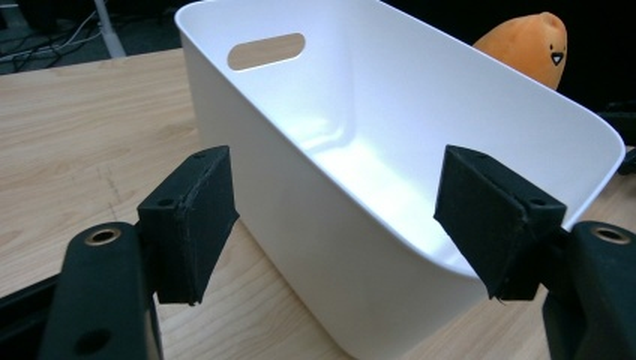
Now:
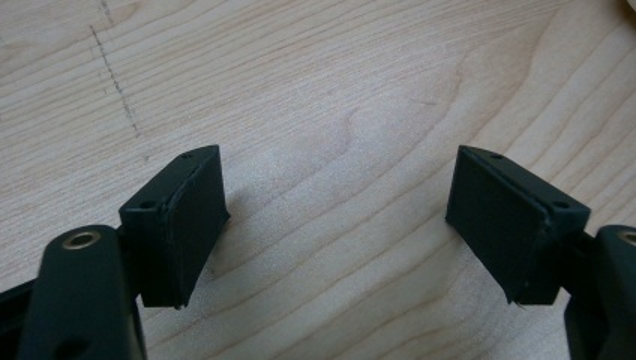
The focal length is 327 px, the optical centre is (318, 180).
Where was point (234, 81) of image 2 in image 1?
hidden
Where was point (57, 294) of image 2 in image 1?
on the gripper
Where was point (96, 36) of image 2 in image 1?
[111, 207]
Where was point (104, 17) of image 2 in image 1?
[115, 197]
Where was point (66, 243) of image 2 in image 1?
on the gripper
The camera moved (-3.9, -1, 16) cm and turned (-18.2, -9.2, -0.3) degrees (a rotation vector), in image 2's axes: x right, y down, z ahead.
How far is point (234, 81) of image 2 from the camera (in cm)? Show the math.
Match in image 1: hidden, so can't triangulate
Estimated depth ≈ 12.5 cm
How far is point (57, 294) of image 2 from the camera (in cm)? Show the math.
Match in image 1: it moves with the camera, so can't triangulate
Estimated depth ≈ 5.0 cm
